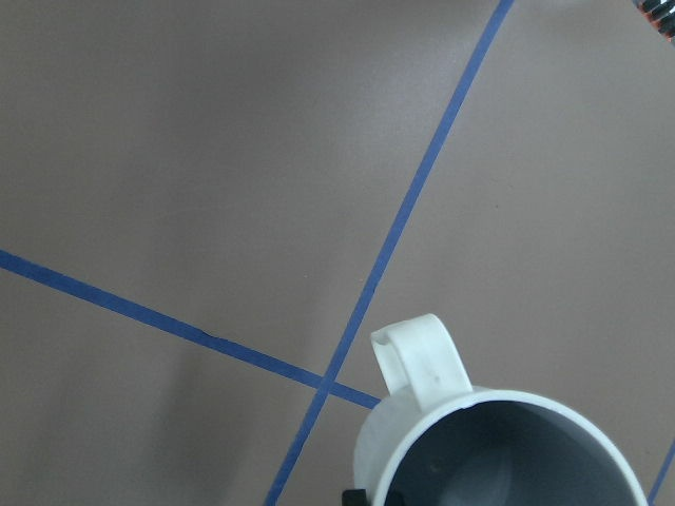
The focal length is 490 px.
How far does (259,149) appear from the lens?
33.3 cm

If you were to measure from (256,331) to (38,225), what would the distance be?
0.152 m

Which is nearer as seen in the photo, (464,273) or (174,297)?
(174,297)

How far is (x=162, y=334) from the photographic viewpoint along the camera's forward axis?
32.7 cm

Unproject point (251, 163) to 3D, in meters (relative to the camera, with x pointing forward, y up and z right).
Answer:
(0.333, 0.062, -0.059)

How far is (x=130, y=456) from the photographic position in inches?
12.94

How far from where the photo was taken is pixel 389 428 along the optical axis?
0.181m

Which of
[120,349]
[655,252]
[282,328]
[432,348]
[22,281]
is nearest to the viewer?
[432,348]

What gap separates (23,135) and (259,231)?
0.496ft

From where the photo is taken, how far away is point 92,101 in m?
0.297

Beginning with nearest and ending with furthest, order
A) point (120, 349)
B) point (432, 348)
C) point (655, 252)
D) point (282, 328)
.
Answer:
point (432, 348) → point (120, 349) → point (282, 328) → point (655, 252)

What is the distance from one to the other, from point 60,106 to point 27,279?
0.349ft

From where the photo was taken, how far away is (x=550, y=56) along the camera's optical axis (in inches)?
15.79

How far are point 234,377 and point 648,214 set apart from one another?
0.400 metres

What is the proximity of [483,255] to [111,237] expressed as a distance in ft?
0.915

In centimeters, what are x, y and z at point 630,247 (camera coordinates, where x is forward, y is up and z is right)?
(45.5, 0.8, 27.1)

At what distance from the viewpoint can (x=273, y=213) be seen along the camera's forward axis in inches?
13.45

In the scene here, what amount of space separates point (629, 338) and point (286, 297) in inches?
13.39

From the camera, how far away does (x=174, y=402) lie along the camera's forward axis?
0.334m

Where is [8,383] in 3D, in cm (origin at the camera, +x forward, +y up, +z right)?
(30.0, -7.8, -20.2)

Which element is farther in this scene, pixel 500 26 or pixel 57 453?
pixel 500 26

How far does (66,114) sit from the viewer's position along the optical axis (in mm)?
294

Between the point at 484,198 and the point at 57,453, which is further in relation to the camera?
the point at 484,198
